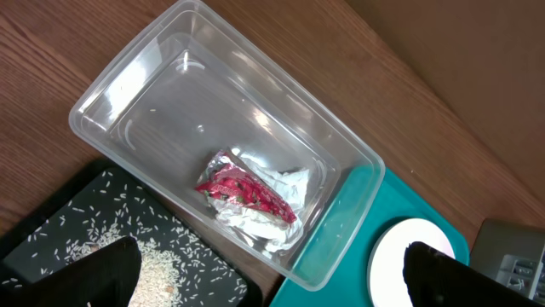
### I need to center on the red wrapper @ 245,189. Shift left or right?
left

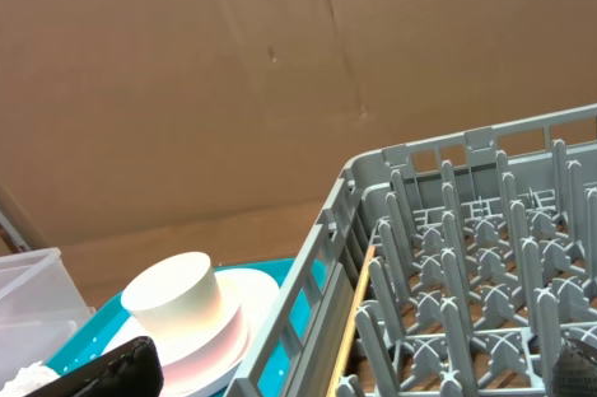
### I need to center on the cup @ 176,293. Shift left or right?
left

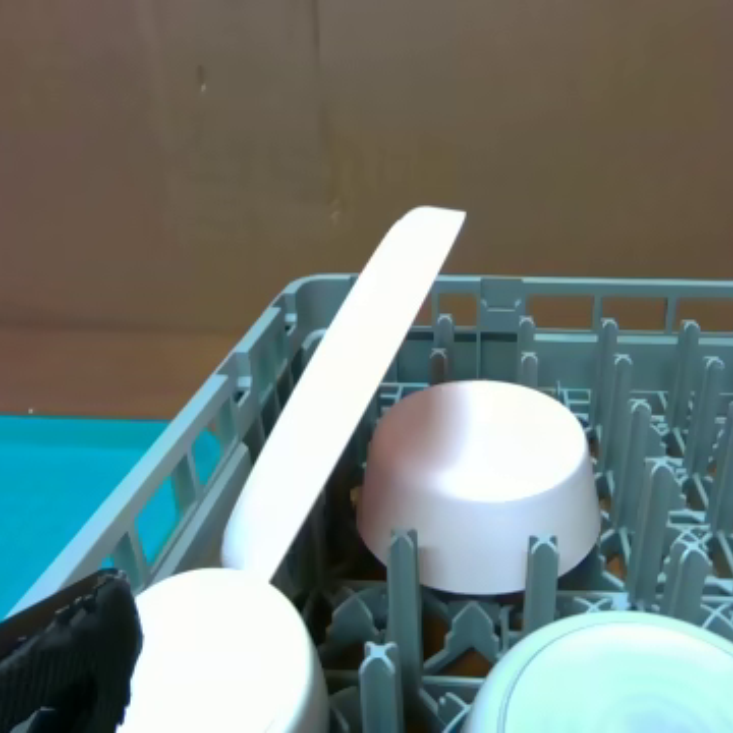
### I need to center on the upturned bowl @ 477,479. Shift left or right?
right

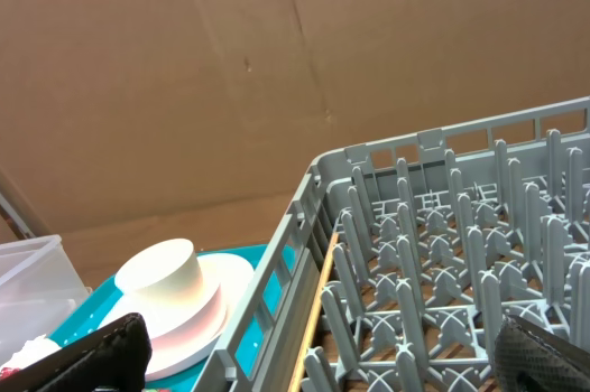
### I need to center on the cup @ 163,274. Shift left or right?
left

